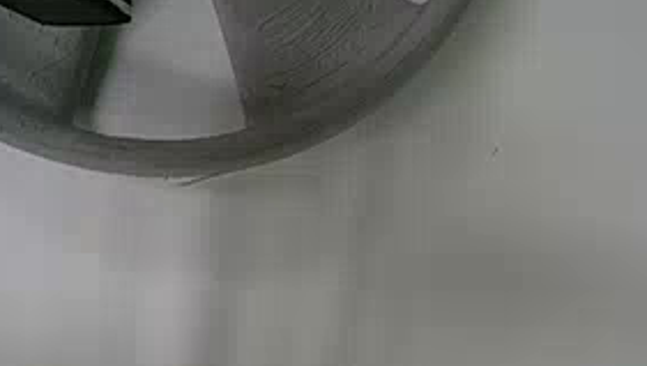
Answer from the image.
Prompt: Tell me how far into the scene the wheel at (325, 47) sits, measured from the camera. I need it in cm. Leave out the unit.
Response: 22.9

Prompt: Distance of point (429, 351) from camera < 40 cm?
Response: yes

Prompt: What is the Euclidean distance between the wheel at (325, 47) and point (291, 362), in cm? Leave out the unit.
Response: 16.2

Prompt: dist point (470, 344) to point (141, 12), in cm? Leave out the unit.
Response: 23.6

